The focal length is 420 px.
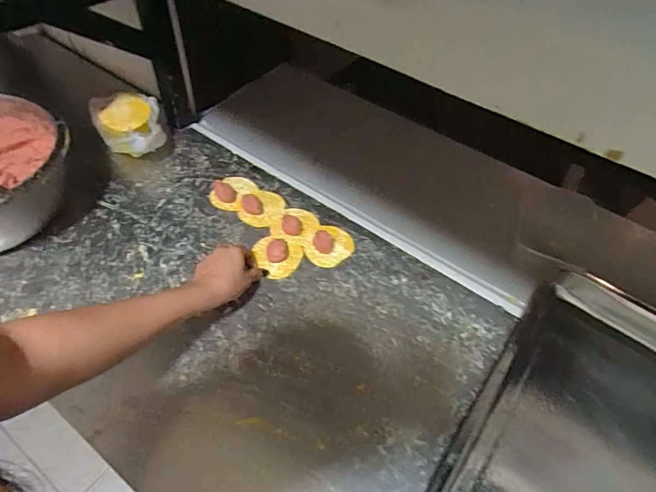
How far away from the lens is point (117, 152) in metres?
0.763

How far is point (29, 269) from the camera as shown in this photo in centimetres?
61.7

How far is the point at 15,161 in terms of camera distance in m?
0.675

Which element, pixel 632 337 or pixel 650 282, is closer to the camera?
pixel 632 337

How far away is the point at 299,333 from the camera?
0.583 metres

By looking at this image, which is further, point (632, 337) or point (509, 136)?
point (509, 136)

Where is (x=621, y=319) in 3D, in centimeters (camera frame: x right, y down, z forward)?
(42.8, 10.7, 60.5)

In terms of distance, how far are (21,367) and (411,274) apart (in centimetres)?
50.0

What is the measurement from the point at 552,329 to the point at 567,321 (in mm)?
24

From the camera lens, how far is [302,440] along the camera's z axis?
1.626 ft

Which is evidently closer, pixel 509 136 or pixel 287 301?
pixel 287 301

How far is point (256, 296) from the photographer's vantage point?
61.6 cm

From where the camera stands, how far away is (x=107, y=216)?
0.688 meters

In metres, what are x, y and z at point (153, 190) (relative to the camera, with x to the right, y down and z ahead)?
(-0.307, -0.099, 0.733)

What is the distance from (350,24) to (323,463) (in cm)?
64.8

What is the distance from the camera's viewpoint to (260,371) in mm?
545

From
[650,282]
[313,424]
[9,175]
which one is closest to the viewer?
[313,424]

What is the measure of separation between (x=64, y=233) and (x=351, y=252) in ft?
1.504

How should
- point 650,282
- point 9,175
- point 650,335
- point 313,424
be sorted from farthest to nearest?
point 650,282 → point 9,175 → point 650,335 → point 313,424

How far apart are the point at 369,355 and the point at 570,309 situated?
32.1cm

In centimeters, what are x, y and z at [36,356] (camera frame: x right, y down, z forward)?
(-25.2, 9.6, 35.9)

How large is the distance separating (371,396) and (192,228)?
1.291 feet

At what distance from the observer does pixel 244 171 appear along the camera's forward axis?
2.551 ft
